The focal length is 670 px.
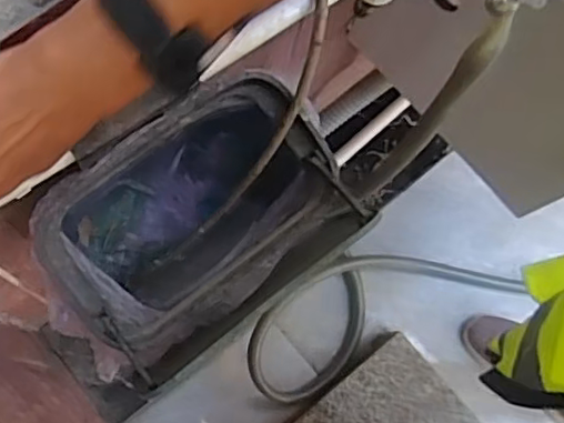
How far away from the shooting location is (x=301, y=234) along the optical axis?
1.968 ft

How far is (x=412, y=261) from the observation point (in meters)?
1.255

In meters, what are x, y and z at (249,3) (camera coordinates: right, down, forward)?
(-0.017, -0.097, 0.314)

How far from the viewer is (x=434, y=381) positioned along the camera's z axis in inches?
44.55

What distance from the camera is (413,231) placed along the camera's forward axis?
1.272 meters

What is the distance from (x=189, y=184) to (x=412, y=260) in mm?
626

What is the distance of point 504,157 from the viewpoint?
858mm

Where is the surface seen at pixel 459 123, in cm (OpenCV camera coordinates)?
(21.5, -10.8, 86.7)

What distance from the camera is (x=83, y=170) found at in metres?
0.541

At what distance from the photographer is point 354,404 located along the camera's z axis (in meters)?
1.116

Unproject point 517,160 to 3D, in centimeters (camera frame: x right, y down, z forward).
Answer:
(27.9, -6.1, 85.1)

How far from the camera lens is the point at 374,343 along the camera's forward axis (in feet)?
3.997

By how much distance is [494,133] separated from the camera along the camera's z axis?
850 mm
